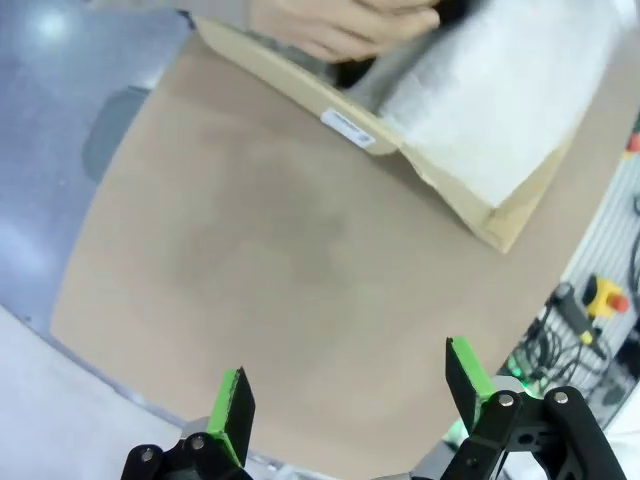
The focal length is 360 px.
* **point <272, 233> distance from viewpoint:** 0.40 m
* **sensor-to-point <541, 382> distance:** 0.62 m
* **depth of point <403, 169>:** 0.41 m
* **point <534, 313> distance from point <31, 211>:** 1.64 m
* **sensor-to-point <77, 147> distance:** 1.08 m
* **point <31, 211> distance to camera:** 1.10 m
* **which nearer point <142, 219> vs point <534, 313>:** point <142, 219>
